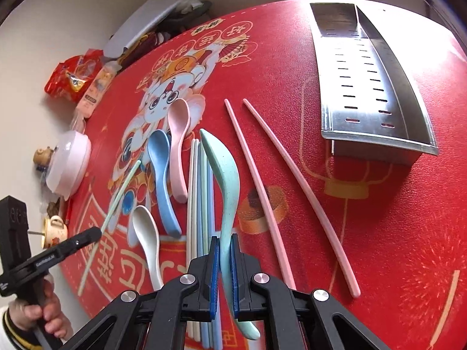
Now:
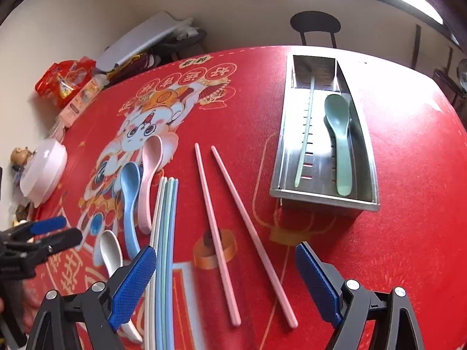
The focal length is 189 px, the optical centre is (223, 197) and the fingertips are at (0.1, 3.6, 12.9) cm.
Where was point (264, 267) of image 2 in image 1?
[321, 225]
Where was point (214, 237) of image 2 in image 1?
[260, 196]
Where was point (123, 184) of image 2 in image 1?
[152, 156]
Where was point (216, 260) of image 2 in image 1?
[266, 222]
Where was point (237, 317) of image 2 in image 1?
[293, 288]
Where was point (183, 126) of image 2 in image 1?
[208, 86]
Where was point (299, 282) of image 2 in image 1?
[360, 241]
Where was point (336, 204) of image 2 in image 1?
[396, 145]
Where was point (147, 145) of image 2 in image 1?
[172, 111]
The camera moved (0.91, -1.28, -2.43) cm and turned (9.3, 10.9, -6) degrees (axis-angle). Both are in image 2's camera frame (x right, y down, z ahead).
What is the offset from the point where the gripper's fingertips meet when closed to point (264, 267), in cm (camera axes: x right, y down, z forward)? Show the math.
Same point in image 1: (321, 225)
Lens distortion: too large to triangulate
Estimated depth ≈ 16.1 cm
Right of the camera ≈ 3.7 cm
Down from the camera ≈ 6.3 cm
From the fingertips = (right, down, depth) − fingertips = (3.7, 6.3, 16.1) − (0.1, 3.6, 12.9) = (3.6, 2.7, 3.2) cm
Between the fingers? no
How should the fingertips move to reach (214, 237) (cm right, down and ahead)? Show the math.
Same point in image 1: (260, 196)
Lens distortion: small
Without the rotation = (260, 196) rotated by (-9.3, -10.9, 6) degrees = (222, 229)
Parallax in x = 222 − 214 = 8 px, too small to triangulate
Estimated depth ≈ 18.3 cm
Right of the camera = (x − centre x) × depth / focal length = (214 − 223) × 18.3 / 189 = -0.9 cm
Down from the camera = (y − centre y) × depth / focal length = (237 − 197) × 18.3 / 189 = 3.9 cm
From the fingertips = (right, down, depth) − fingertips = (-0.9, 3.9, 18.3) − (0.1, 3.6, 12.9) = (-1.0, 0.3, 5.4) cm
Between the fingers? no
